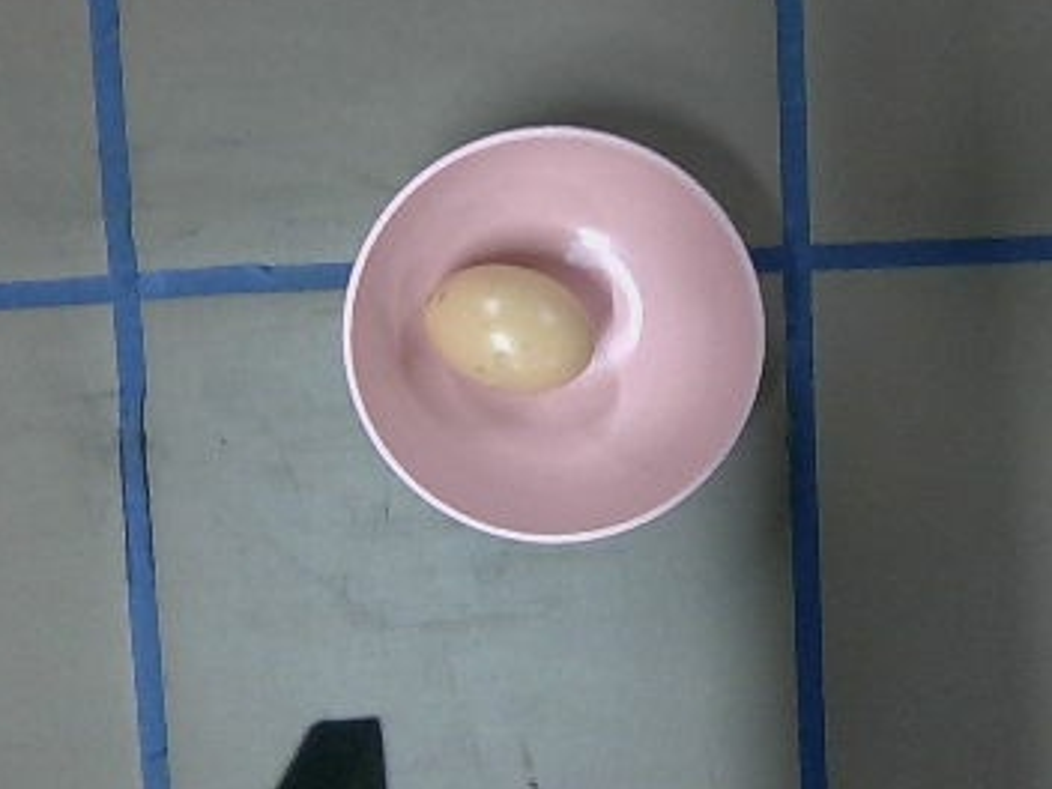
Comparing the small pink bowl at (578,461) and the brown egg, the physically smaller object is the brown egg.
For the small pink bowl at (578,461) versus the brown egg in the camera frame, the vertical direction is down.
